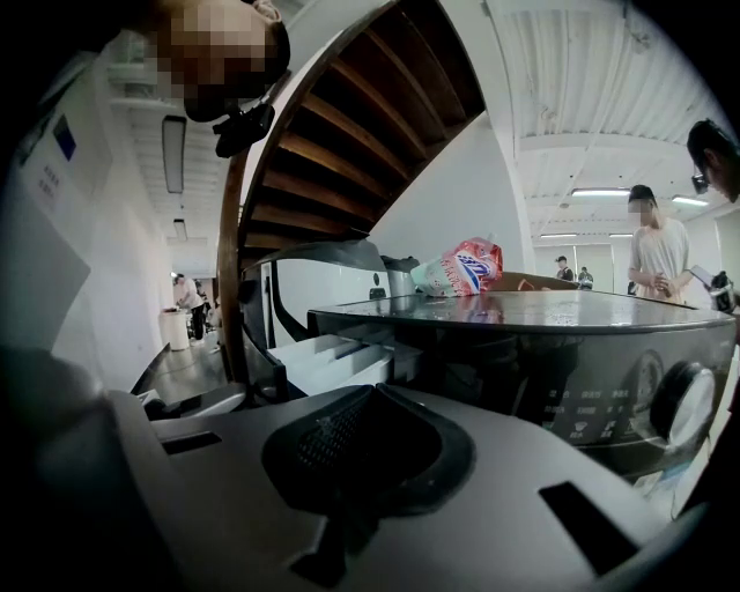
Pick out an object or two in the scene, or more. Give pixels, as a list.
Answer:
- wooden staircase [311, 126]

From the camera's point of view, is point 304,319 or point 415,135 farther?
point 415,135

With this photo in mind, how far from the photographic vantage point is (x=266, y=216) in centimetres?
122.3

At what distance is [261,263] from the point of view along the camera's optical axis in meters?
0.659

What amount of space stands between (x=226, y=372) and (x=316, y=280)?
1.922 m

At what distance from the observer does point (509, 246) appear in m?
1.283

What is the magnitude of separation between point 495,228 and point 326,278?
5.022 ft

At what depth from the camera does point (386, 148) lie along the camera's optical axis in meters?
1.292

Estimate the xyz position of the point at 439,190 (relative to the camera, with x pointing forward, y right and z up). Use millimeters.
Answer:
(1521, 630, 1020)

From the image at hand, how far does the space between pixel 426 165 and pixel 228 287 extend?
2194 millimetres

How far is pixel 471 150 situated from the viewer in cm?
129.1

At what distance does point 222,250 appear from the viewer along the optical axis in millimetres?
1200

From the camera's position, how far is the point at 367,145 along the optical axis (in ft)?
3.646

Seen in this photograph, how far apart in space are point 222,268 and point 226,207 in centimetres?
55.1

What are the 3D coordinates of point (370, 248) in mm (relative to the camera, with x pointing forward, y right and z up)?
(761, -22, 204)

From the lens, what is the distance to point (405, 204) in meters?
1.737

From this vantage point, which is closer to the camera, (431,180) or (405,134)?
(405,134)

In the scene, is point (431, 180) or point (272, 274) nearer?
point (272, 274)
